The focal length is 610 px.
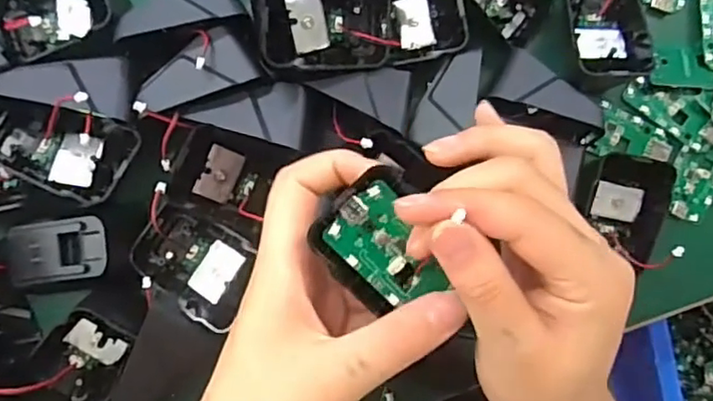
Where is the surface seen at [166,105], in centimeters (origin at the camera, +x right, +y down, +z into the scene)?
(-9.2, -4.7, 30.2)

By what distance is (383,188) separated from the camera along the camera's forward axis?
23.5 centimetres

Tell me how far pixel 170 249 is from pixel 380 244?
146 millimetres

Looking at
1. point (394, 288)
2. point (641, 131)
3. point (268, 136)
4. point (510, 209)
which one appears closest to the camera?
point (510, 209)

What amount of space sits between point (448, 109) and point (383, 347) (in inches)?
5.72

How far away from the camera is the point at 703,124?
350 mm

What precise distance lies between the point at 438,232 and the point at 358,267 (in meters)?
0.044

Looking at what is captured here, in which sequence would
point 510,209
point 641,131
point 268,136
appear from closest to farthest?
point 510,209 → point 268,136 → point 641,131

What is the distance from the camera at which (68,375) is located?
32.9 cm

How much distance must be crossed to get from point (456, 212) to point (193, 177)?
163 mm

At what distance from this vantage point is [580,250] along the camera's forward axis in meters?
0.207

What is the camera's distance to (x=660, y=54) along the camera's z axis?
357 millimetres

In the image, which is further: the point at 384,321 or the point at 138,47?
the point at 138,47

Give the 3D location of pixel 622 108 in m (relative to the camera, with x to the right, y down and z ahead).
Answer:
(0.161, -0.056, 0.356)

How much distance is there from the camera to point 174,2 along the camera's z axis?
0.310 m

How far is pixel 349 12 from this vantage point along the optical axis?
32.0cm

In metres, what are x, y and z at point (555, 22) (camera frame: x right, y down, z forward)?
(0.120, -0.108, 0.356)

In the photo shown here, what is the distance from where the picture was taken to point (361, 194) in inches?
9.27

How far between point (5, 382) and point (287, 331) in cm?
16.8

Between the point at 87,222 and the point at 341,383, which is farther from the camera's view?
the point at 87,222

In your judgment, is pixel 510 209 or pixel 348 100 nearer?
pixel 510 209

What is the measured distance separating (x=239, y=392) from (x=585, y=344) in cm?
12.6

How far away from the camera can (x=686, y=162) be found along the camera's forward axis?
356mm
